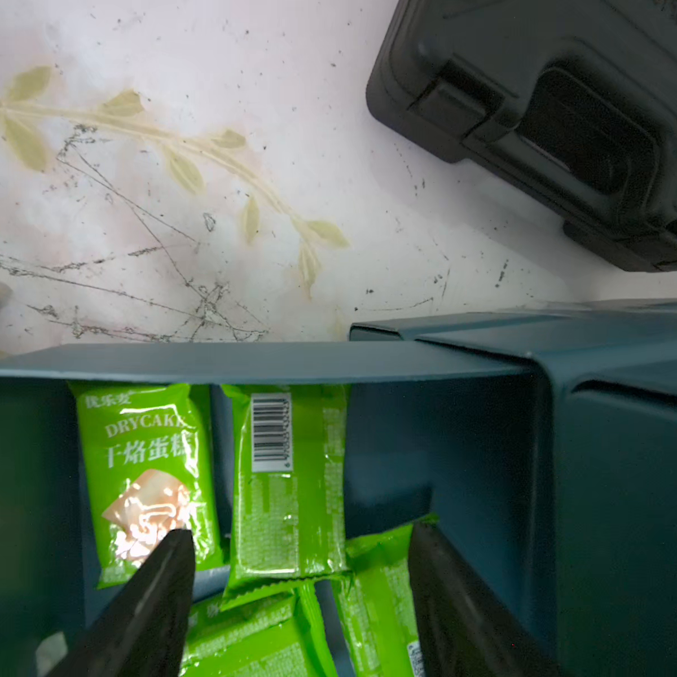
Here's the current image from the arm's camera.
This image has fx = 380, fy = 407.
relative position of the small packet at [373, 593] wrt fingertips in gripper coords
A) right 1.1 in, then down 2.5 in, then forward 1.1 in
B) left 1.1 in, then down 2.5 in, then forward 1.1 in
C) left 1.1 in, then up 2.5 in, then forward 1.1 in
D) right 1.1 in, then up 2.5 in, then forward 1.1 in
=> A
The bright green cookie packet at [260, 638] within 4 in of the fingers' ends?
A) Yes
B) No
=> A
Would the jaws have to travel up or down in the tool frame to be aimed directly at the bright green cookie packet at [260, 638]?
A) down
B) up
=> A
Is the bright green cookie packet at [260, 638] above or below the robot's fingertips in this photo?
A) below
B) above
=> A
